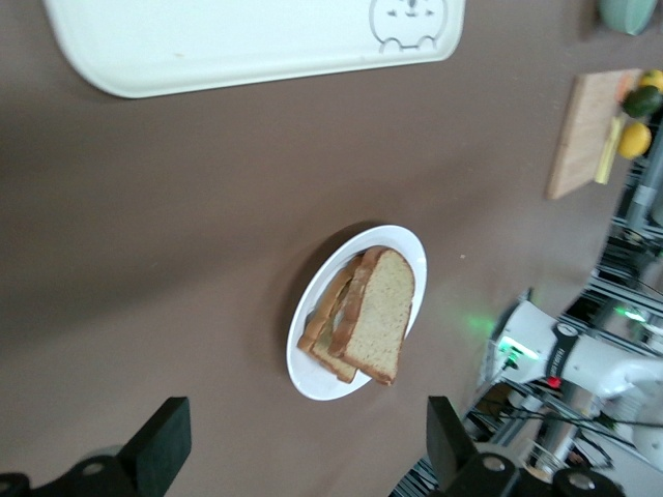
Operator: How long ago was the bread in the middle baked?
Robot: Can't tell from the photo.
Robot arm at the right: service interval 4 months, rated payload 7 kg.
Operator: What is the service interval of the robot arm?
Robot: The robot arm's service interval is 4 months.
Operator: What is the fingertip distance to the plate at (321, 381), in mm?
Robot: 323 mm in a straight line.
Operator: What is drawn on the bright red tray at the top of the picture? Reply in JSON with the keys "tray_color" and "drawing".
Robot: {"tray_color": "white, not red", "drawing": "a cartoon animal"}
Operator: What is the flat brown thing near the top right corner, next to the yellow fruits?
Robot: It is a wooden cutting board.
